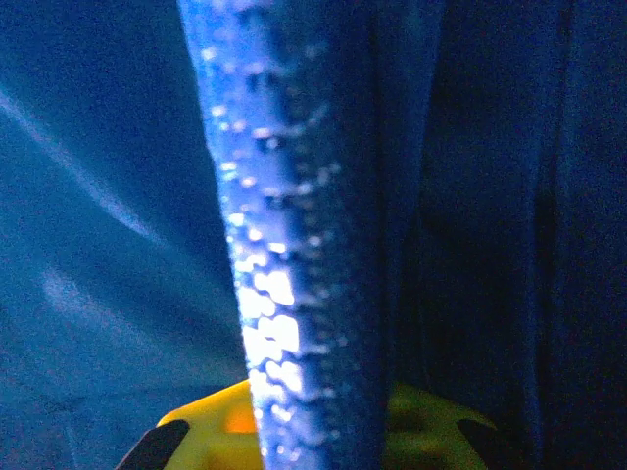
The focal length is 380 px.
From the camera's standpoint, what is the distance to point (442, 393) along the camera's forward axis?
0.289 feet

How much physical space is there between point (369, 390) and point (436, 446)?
0.015 metres

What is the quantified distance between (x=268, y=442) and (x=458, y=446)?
28 mm

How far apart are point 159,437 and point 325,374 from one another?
3.0 centimetres

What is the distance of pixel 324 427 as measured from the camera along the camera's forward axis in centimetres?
5.0

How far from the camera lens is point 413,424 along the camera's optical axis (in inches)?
2.59

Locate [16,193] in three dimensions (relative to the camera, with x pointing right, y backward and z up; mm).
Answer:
(-84, -107, 13)

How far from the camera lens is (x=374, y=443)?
0.189 ft

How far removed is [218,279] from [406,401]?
54 millimetres

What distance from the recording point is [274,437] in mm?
52

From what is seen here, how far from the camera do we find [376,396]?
0.055 meters

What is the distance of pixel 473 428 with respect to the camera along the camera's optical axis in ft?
0.198

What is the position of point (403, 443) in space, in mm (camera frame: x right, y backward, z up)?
(13, -58, -31)

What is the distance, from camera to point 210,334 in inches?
4.15

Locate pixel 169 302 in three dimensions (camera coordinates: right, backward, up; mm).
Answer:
(-40, -106, -17)

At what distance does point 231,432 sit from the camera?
0.199 ft
